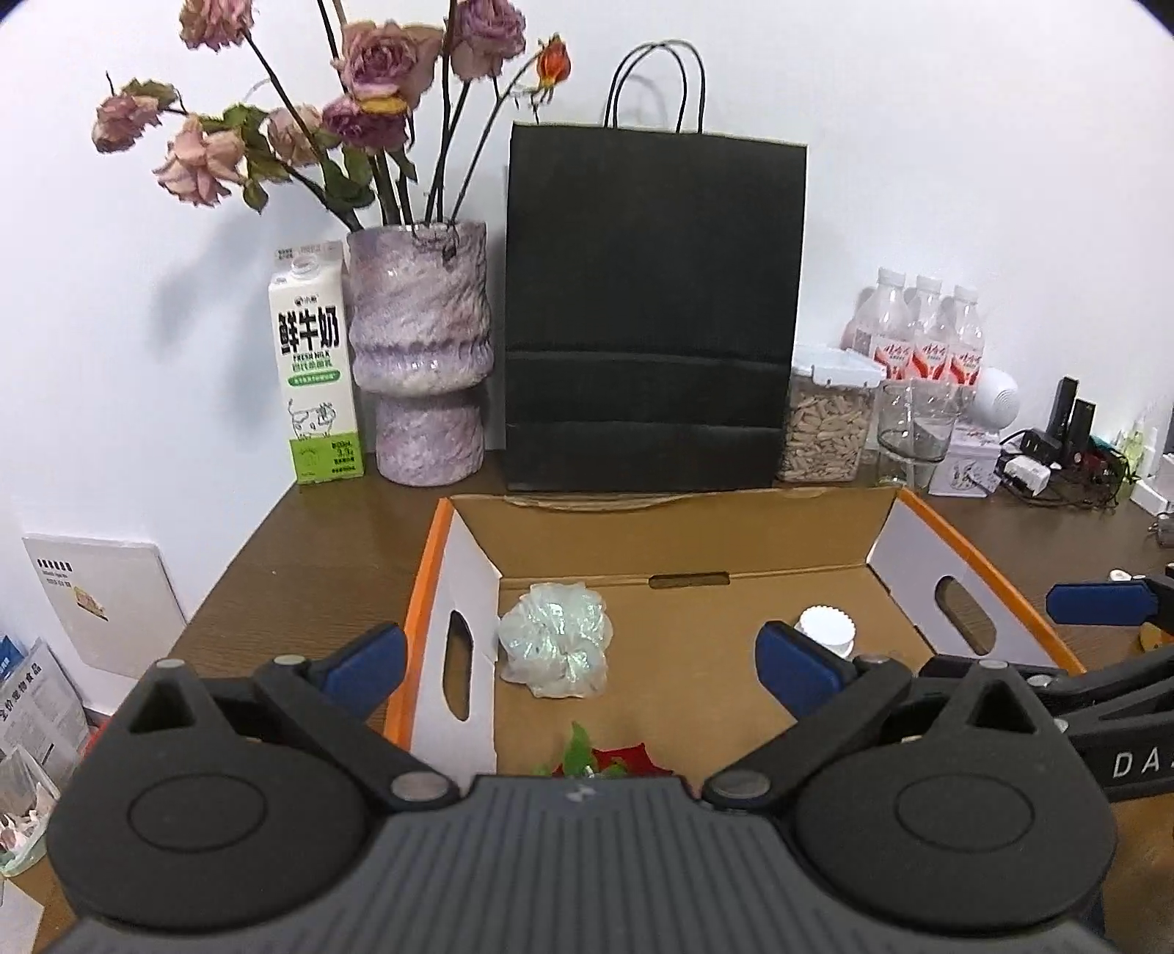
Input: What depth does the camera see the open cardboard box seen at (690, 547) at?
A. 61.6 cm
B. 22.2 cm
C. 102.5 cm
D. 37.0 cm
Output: D.
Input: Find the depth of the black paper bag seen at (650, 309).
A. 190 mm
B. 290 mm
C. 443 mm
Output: C.
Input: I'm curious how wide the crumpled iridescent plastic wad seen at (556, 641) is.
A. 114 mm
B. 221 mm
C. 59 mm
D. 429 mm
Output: C.
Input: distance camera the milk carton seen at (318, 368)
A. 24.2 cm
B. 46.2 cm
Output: B.
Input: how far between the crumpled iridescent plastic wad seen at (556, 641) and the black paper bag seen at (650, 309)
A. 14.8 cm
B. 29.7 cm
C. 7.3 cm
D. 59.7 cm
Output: B.
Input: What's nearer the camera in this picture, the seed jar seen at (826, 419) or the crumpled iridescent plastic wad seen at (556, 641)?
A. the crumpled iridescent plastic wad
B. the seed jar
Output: A.
